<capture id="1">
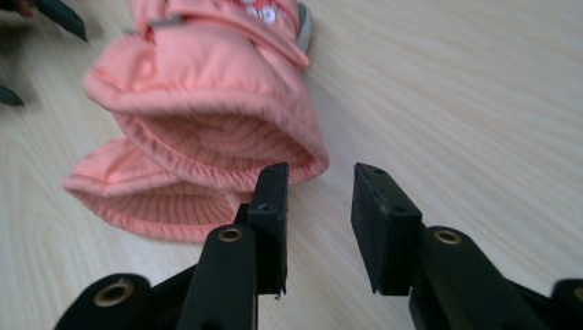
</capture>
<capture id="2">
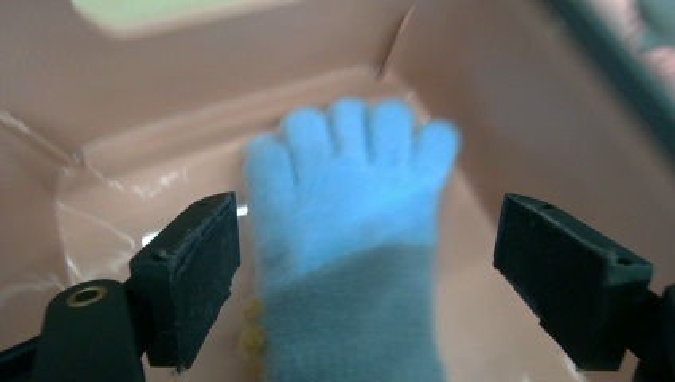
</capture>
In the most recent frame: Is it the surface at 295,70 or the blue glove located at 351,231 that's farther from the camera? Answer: surface at 295,70
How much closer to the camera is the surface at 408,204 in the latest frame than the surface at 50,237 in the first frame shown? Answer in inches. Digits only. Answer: 2.1
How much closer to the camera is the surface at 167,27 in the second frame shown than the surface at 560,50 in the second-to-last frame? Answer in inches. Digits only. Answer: 3.4
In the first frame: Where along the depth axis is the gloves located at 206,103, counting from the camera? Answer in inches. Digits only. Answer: 4.2
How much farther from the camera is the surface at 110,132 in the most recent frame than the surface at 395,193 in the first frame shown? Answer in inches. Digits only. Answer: 2.6
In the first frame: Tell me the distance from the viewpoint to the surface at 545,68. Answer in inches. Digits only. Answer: 7.8
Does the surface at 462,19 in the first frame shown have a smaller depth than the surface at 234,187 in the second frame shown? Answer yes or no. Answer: No.
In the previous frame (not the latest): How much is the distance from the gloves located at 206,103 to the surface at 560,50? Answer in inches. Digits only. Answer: 9.5
